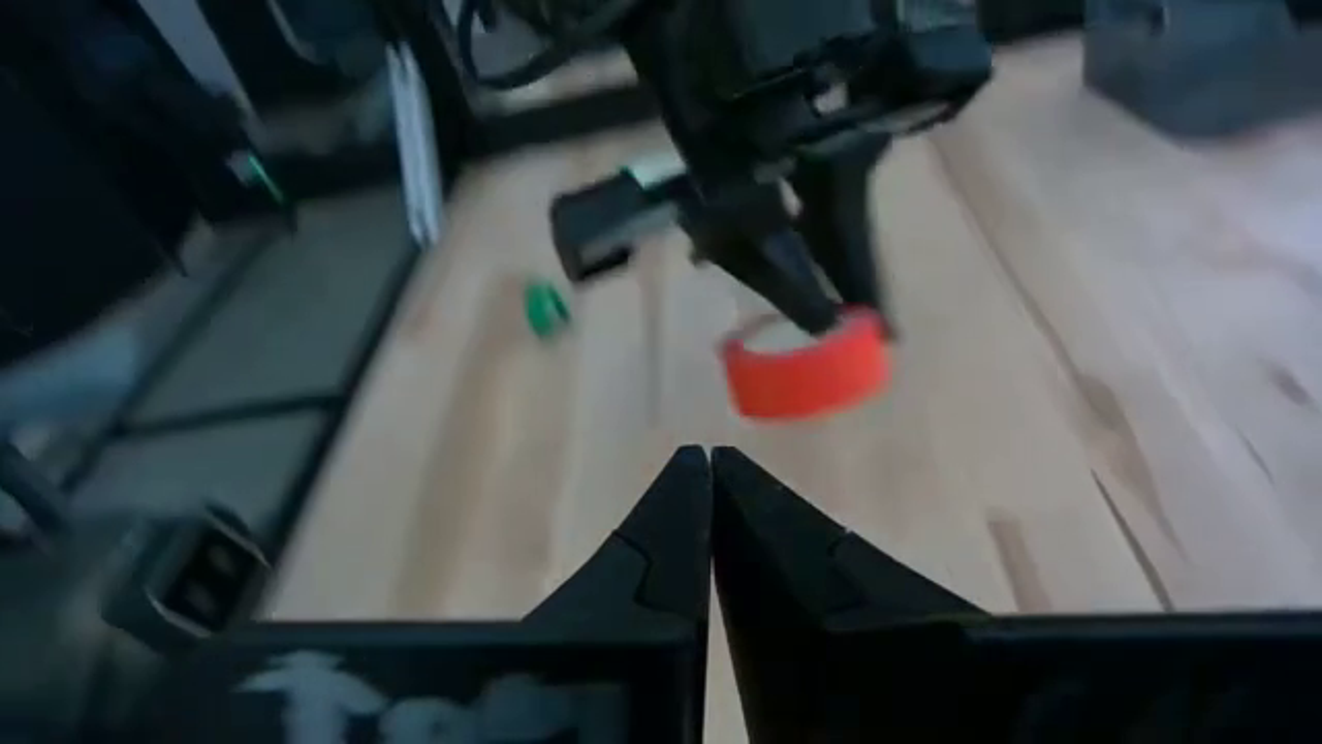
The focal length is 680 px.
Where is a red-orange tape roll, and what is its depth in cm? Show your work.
Location: (804, 362)
Edge pixels: (728, 384), (888, 350)
Apparent size = √((888 − 728)² + (384 − 350)²) = 164 px
Physical size ≈ 5.7 cm
Distance = focal length × physical size ÷ apparent size = 680 × 5.7 ÷ 164 = 23.6 cm
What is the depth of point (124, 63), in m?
0.564
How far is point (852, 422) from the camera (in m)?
0.304
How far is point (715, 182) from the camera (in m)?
0.238
